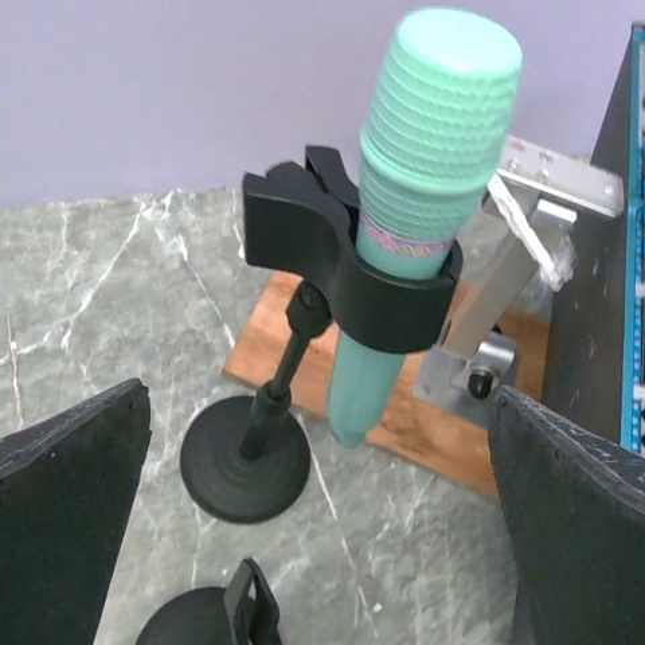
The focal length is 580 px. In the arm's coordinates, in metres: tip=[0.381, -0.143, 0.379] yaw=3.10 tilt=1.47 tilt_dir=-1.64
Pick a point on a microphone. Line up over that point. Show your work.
Microphone: at (433, 137)
Spot straight below the gripper: (204, 593)
Offset right in the picture: about 0.021 m
Offset up in the picture: about 0.066 m
Picture right, in the arm's axes = (cos(yaw), sin(yaw)) = (cos(3.10), sin(3.10)) = (-0.999, 0.042)
Picture up, in the arm's axes = (-sin(yaw), cos(yaw)) = (-0.042, -0.999)
Move = offset right * picture right + offset up * picture up = 0.021 * (-0.999, 0.042) + 0.066 * (-0.042, -0.999) = (-0.024, -0.065) m
New position = tip + move = (0.381, -0.143) + (-0.024, -0.065) = (0.357, -0.208) m
Length of the move = sqrt((-0.024)^2 + (-0.065)^2) = 0.069 m
Lined up already (within 0.02 m)? 0.069 >= 0.02, so no
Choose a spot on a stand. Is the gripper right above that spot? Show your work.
Stand: at (199, 618)
Spot straight below the gripper: (204, 593)
Offset right in the picture: about -0.001 m
Offset up in the picture: about -0.018 m
Picture right, in the arm's axes = (cos(yaw), sin(yaw)) = (cos(3.10), sin(3.10)) = (-0.999, 0.042)
Picture up, in the arm's axes = (-sin(yaw), cos(yaw)) = (-0.042, -0.999)
Move = offset right * picture right + offset up * picture up = -0.001 * (-0.999, 0.042) + (-0.018) * (-0.042, -0.999) = (0.002, 0.018) m
New position = tip + move = (0.381, -0.143) + (0.002, 0.018) = (0.383, -0.125) m
Length of the move = sqrt(0.002^2 + 0.018^2) = 0.018 m
Lined up (within 0.02 m)? 0.018 < 0.02, so yes
